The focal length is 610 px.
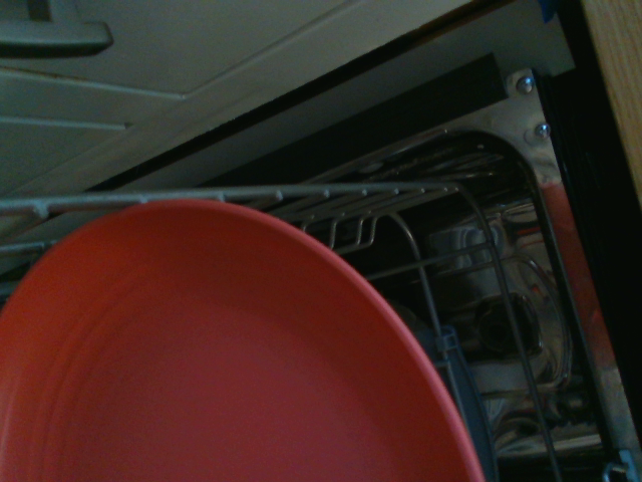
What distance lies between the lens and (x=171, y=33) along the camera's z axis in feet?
0.812

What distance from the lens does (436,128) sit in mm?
357

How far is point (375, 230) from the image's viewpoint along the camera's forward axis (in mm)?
448

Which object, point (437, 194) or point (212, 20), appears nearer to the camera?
point (212, 20)

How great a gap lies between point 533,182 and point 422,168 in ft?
0.250

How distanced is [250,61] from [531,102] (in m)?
0.151

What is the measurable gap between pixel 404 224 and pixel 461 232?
41 millimetres

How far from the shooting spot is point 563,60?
321 mm

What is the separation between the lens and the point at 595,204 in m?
0.321

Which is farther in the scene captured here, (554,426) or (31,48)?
(554,426)

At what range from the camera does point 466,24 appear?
0.328 metres

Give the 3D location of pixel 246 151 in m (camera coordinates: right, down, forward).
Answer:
(-0.054, -0.060, 0.433)

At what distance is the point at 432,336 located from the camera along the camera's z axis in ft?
1.460

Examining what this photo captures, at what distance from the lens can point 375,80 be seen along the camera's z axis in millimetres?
365

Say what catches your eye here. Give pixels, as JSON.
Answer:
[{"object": "grey rack wire", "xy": [401, 201]}]

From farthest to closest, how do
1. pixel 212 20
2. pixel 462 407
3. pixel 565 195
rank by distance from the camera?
pixel 462 407 → pixel 565 195 → pixel 212 20

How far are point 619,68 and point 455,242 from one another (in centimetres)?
16.6

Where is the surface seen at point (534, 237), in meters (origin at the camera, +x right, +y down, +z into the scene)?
(0.131, 0.001, 0.378)
